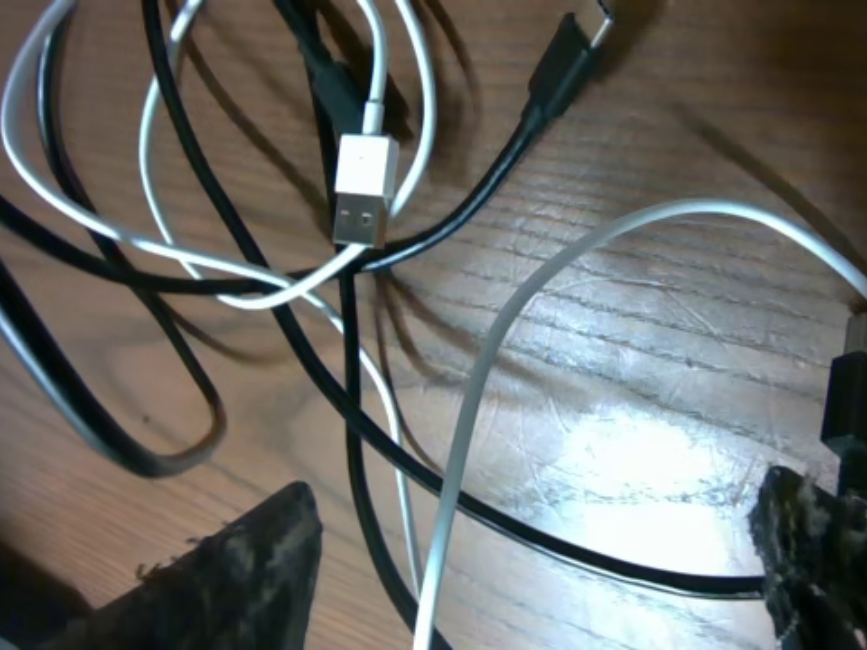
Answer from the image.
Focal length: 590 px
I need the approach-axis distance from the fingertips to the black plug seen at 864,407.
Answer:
17mm
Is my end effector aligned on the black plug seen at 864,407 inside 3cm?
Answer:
no
